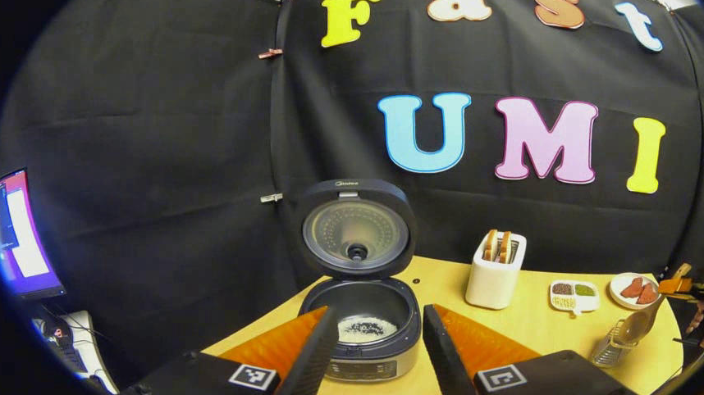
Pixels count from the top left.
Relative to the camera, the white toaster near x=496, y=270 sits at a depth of 54 cm.
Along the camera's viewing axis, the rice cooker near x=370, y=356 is 34 cm out.
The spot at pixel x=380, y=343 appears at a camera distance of 36 cm.
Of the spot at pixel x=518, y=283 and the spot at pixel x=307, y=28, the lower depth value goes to the spot at pixel x=518, y=283.
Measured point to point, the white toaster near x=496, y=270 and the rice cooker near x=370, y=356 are 38 cm apart.
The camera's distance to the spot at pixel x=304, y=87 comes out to 105 cm.
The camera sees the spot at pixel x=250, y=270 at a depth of 105 cm.
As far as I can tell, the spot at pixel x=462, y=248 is 91 cm from the camera.
